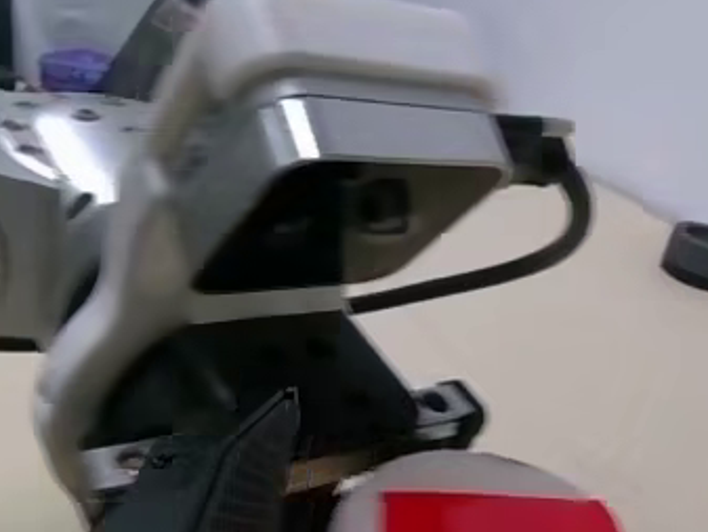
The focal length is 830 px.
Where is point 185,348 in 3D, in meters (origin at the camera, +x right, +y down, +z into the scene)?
(-0.030, 0.015, 0.150)

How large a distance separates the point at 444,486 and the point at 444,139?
5.0cm

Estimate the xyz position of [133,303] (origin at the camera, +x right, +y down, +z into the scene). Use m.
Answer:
(-0.038, 0.007, 0.147)

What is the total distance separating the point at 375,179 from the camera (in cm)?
11.9

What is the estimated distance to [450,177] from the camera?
125 millimetres

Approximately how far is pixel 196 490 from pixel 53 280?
0.140m

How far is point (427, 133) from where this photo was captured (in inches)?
4.73

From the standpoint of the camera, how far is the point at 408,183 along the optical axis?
0.123m

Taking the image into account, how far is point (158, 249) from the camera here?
0.453ft

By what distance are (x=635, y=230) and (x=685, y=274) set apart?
0.101 metres

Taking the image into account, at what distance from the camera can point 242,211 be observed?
0.387 feet

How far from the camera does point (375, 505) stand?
0.104 m

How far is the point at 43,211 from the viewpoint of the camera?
19.3 centimetres

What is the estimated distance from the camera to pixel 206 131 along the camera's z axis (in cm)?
12.3

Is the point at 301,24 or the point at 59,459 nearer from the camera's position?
the point at 301,24

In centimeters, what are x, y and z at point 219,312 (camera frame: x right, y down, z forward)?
(-2.4, 0.8, 15.0)

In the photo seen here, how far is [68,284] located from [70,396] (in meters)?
0.042

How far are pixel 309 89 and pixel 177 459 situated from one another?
0.180ft

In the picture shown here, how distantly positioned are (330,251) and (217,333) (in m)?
0.028

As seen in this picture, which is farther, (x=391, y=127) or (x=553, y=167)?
(x=553, y=167)
